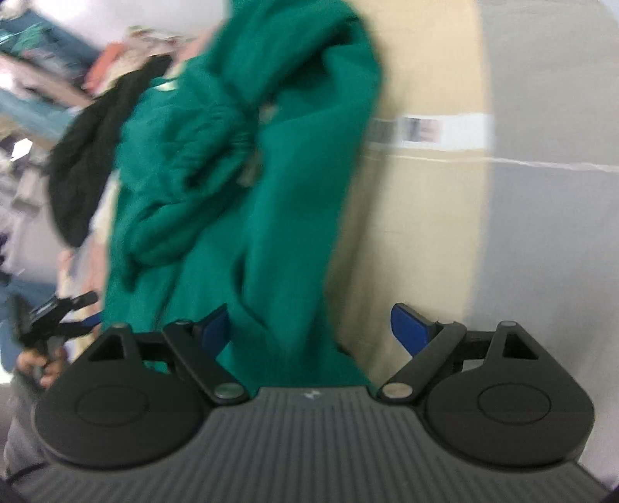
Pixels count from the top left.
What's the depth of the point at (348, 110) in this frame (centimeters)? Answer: It's roughly 16.4 centimeters from the lens.
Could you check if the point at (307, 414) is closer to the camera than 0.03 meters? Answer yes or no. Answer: No.
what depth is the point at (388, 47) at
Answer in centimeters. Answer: Looks like 21.3 centimeters.
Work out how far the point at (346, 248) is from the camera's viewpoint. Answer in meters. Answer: That's 0.190 meters.
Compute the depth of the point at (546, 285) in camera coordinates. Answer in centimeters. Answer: 11.4 centimeters or so.
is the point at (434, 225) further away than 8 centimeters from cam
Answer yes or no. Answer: Yes.
